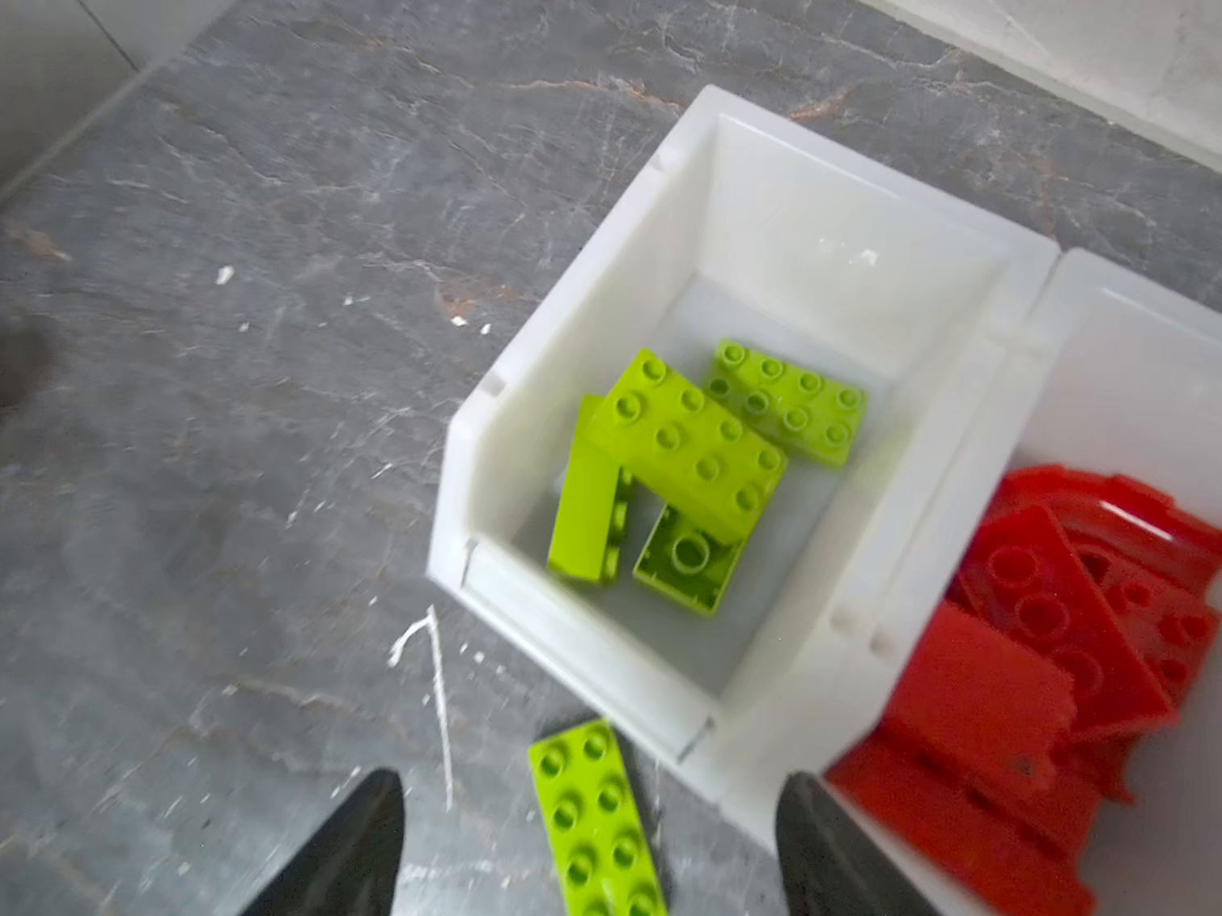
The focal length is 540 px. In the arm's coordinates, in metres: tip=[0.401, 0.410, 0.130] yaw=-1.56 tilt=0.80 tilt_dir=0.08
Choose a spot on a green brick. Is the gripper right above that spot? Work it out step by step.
Green brick: at (613, 898)
Where the gripper would land: (611, 739)
Offset right in the picture: about 0.001 m
Offset up in the picture: about -0.046 m
Picture right, in the arm's axes = (cos(yaw), sin(yaw)) = (cos(-1.56), sin(-1.56)) = (0.011, -1.000)
Picture up, in the arm's axes = (-sin(yaw), cos(yaw)) = (1.000, 0.011)
Move = offset right * picture right + offset up * picture up = 0.001 * (0.011, -1.000) + (-0.046) * (1.000, 0.011) = (-0.046, -0.002) m
Goal = tip + move = (0.401, 0.410) + (-0.046, -0.002) = (0.355, 0.408) m
Distance to move = sqrt((-0.046)^2 + (-0.002)^2) = 0.046 m
Lined up (within 0.02 m)? 0.046 >= 0.02, so no
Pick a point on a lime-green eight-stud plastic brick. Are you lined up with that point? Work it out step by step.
Lime-green eight-stud plastic brick: at (797, 406)
Where the gripper would land: (611, 739)
Offset right in the picture: about 0.077 m
Offset up in the picture: about 0.116 m
Picture right, in the arm's axes = (cos(yaw), sin(yaw)) = (cos(-1.56), sin(-1.56)) = (0.011, -1.000)
Picture up, in the arm's axes = (-sin(yaw), cos(yaw)) = (1.000, 0.011)
Move = offset right * picture right + offset up * picture up = 0.077 * (0.011, -1.000) + 0.116 * (1.000, 0.011) = (0.117, -0.076) m
Goal = tip + move = (0.401, 0.410) + (0.117, -0.076) = (0.518, 0.334) m
Distance to move = sqrt(0.117^2 + (-0.076)^2) = 0.140 m
Lined up (within 0.02 m)? 0.140 >= 0.02, so no
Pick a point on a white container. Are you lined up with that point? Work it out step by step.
White container: at (765, 240)
Where the gripper would land: (611, 739)
Offset right in the picture: about 0.064 m
Offset up in the picture: about 0.171 m
Picture right, in the arm's axes = (cos(yaw), sin(yaw)) = (cos(-1.56), sin(-1.56)) = (0.011, -1.000)
Picture up, in the arm's axes = (-sin(yaw), cos(yaw)) = (1.000, 0.011)
Move = offset right * picture right + offset up * picture up = 0.064 * (0.011, -1.000) + 0.171 * (1.000, 0.011) = (0.172, -0.062) m
Goal = tip + move = (0.401, 0.410) + (0.172, -0.062) = (0.573, 0.348) m
Distance to move = sqrt(0.172^2 + (-0.062)^2) = 0.183 m
Lined up (within 0.02 m)? 0.183 >= 0.02, so no
